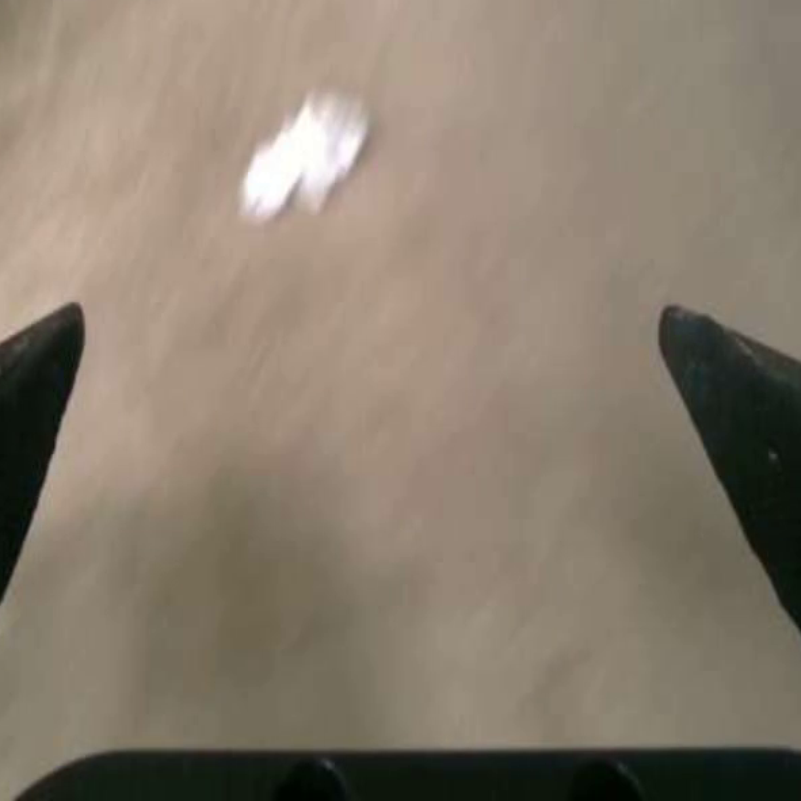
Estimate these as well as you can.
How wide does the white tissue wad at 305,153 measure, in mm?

73 millimeters

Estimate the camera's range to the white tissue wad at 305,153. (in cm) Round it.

62 centimeters

